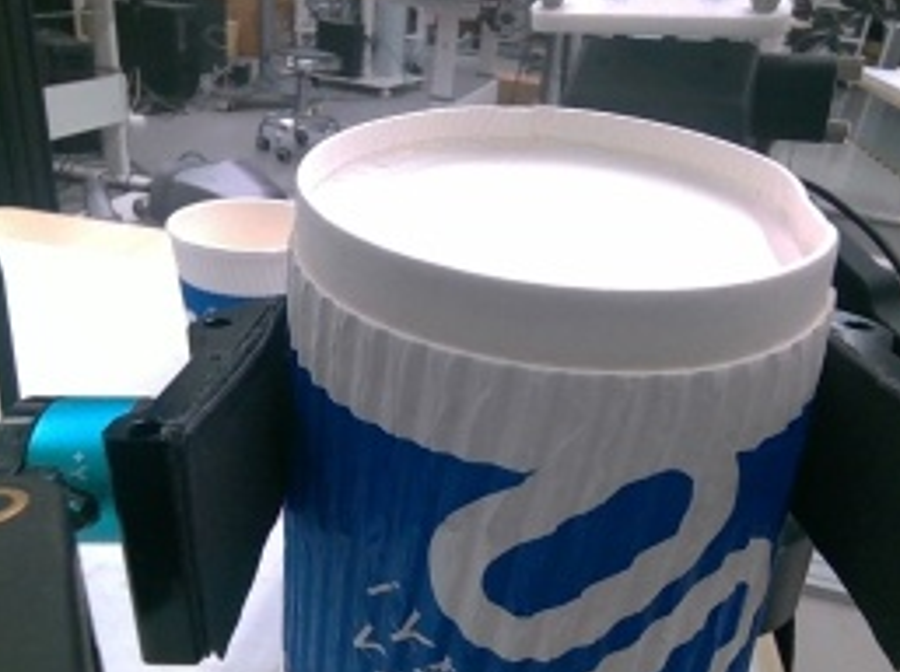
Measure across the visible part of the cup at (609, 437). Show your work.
Physical size ~ 5.1 cm
Endpoints: (300, 433), (801, 441)
Size in the image = sqrt((801 - 300)**2 + (441 - 433)**2) = 501 px
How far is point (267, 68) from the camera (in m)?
3.951
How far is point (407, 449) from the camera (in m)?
0.068
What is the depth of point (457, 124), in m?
0.101
